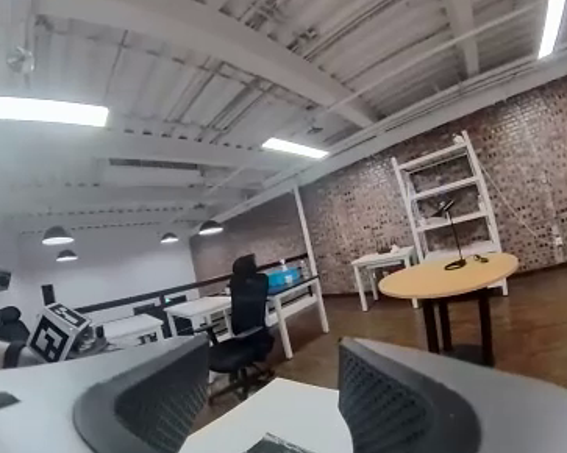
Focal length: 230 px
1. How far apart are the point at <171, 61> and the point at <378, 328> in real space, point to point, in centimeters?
~352.9 centimeters
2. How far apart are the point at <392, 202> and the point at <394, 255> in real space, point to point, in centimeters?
~103.9 centimeters
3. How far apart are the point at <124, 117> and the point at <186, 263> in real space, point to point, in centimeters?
~427.2 centimeters
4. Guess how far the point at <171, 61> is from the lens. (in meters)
I'd estimate 1.687 meters.
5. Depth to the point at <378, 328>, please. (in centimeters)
258.8 centimeters.
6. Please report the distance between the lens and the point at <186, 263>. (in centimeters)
About 578.4 centimeters from the camera.
